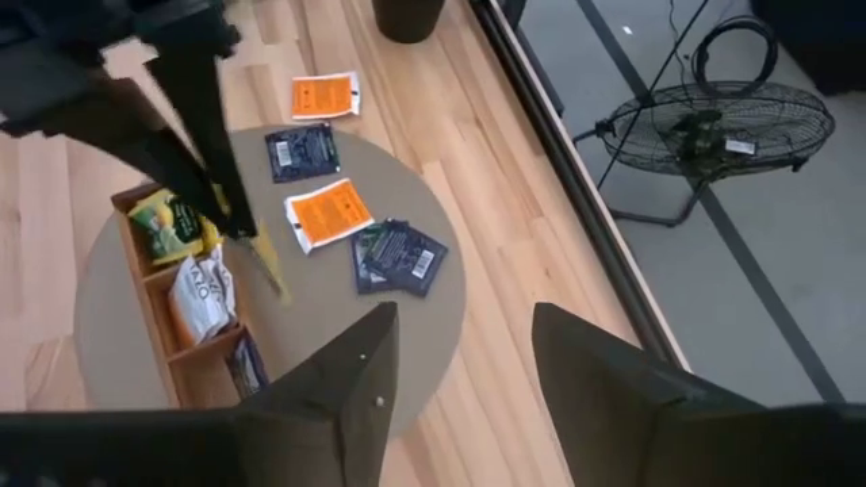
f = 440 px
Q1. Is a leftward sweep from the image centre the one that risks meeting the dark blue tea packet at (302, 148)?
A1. yes

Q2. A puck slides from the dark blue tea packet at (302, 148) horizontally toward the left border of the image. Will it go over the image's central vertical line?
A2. no

